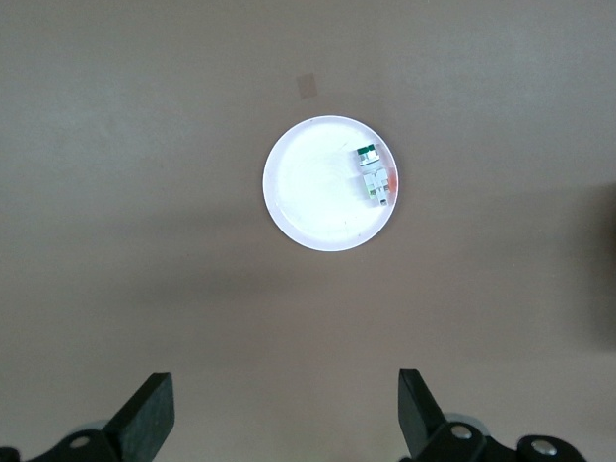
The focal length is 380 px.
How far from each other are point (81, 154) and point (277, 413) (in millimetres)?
505

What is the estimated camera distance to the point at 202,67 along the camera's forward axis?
0.515m

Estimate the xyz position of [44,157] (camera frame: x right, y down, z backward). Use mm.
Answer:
(-386, -108, -560)

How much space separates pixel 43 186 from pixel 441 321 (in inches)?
24.78

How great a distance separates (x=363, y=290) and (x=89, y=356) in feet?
1.532

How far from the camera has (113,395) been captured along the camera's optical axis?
25.43 inches

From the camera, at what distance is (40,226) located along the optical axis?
0.586 metres

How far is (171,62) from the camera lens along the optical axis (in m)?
0.517

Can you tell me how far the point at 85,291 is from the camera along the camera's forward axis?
1.989 ft

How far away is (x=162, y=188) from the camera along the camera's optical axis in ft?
1.830

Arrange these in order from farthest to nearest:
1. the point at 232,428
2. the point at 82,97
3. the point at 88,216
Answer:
1. the point at 232,428
2. the point at 88,216
3. the point at 82,97

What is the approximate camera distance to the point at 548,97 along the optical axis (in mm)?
489

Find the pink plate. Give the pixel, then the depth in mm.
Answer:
[331,183], 536 mm

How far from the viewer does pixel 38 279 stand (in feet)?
1.995

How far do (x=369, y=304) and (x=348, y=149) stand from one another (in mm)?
232

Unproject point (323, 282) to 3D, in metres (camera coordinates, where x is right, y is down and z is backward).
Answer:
(0.024, 0.077, -0.572)

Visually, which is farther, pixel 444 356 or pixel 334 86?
pixel 444 356

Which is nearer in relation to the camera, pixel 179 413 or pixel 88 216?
pixel 88 216
